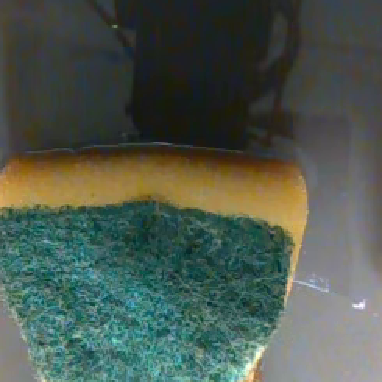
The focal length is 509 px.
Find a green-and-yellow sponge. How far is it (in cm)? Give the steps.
Pixel: (139, 297)
Opposite edges: (13, 314), (279, 314)
Span in the image = 279 − 13 = 266 px
Physical span ≈ 4.3 cm
Distance = focal length × physical span / span in the image = 509 × 4.3 / 266 = 8.2 cm
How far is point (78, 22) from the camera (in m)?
0.094
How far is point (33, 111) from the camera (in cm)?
10.0
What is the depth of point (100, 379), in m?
0.086
